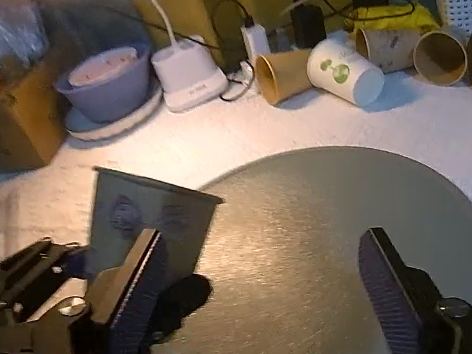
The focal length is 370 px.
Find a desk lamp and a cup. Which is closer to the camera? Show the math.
Desk lamp: at (189, 75), depth ≈ 57.4 cm
Cup: at (339, 69), depth ≈ 43.9 cm
Depths: 43.9 < 57.4
Answer: cup
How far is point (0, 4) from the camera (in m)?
0.488
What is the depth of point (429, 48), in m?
0.451
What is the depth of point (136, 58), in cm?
55.2
